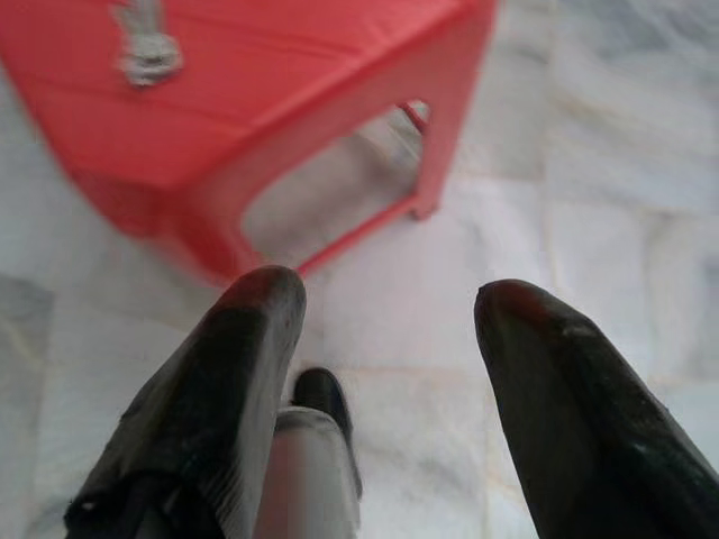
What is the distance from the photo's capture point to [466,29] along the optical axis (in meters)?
0.274

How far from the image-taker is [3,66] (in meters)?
0.220

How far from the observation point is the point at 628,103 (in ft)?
2.471

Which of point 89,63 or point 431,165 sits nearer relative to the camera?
point 89,63

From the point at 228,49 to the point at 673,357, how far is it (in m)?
0.723

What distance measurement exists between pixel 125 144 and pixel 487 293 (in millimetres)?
194

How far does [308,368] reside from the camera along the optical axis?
61.8 cm

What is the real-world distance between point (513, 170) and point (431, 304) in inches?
9.41

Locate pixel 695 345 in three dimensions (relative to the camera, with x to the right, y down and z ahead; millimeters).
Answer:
(500, 126, 658)

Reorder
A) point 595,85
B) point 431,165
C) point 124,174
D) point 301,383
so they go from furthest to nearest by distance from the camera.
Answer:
point 595,85 > point 301,383 > point 431,165 > point 124,174

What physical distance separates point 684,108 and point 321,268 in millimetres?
687

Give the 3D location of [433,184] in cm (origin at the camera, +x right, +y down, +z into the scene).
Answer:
(9.2, -9.4, 55.2)

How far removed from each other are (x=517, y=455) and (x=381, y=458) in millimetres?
572

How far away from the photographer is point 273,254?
638 mm

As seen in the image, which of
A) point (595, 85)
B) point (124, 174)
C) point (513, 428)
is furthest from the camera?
point (595, 85)

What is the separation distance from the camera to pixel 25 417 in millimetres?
601

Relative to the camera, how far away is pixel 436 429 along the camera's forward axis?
612 millimetres

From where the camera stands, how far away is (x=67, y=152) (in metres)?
0.212

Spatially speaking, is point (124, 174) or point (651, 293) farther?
point (651, 293)

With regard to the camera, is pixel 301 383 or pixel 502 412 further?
pixel 301 383

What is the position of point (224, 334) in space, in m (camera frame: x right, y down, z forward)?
(-0.020, 0.011, 0.067)

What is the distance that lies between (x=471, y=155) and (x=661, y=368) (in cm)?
41.8

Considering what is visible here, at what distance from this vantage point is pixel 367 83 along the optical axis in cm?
25.6
